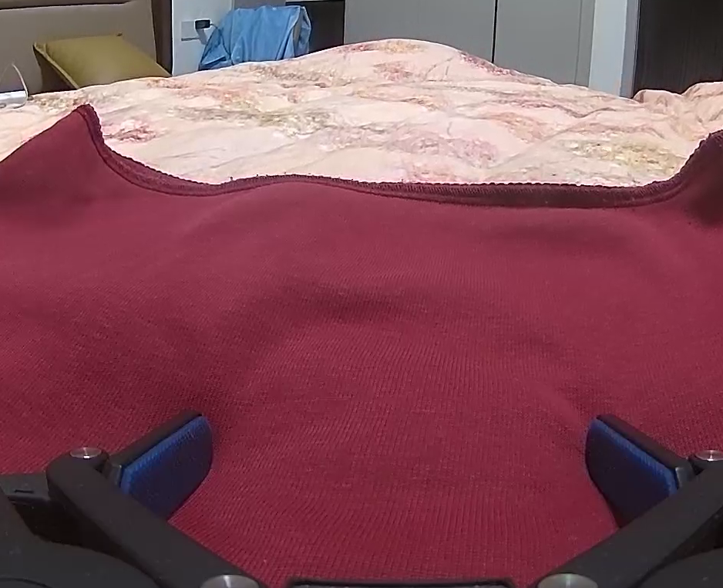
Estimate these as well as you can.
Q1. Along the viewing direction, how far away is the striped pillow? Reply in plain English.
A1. I'd need a view that shows the striped pillow, and this one doesn't.

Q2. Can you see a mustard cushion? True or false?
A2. True.

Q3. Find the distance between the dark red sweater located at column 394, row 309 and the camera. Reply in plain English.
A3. Depth: 18.9 cm.

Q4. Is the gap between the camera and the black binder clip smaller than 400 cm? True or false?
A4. This image doesn't seem to have a black binder clip in it.

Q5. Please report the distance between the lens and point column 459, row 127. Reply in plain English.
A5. It's roughly 60.2 cm from the lens.

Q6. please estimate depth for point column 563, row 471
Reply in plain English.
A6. Somewhere near 12.6 cm.

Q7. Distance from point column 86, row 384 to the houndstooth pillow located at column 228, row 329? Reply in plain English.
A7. I'd need a view that shows the houndstooth pillow, and this one doesn't.

